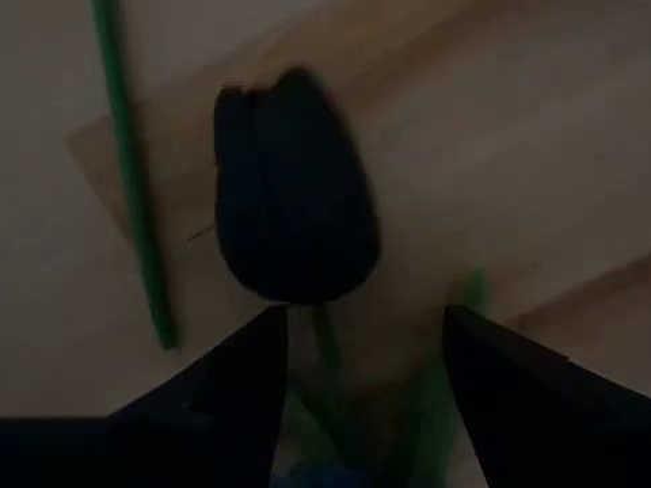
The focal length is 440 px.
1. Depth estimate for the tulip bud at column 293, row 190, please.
approximately 0.099 meters
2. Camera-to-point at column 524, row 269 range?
approximately 0.120 meters
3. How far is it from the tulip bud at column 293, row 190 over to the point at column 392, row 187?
approximately 0.029 meters
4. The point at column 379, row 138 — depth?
approximately 0.112 meters
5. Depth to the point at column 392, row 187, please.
approximately 0.114 meters
